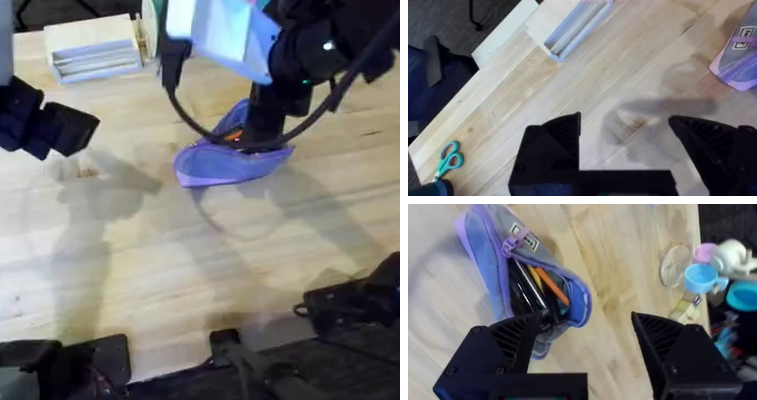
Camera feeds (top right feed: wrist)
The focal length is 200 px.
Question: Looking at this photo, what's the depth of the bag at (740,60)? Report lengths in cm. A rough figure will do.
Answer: 30 centimeters

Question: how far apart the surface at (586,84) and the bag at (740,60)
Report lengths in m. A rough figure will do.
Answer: 0.28 meters

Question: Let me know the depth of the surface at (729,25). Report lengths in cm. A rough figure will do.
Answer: 37 centimeters

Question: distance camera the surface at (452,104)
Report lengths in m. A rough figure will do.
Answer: 0.60 meters

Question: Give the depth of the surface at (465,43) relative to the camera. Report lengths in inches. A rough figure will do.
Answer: 76 inches

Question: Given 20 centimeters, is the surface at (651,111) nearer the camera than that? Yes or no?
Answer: no

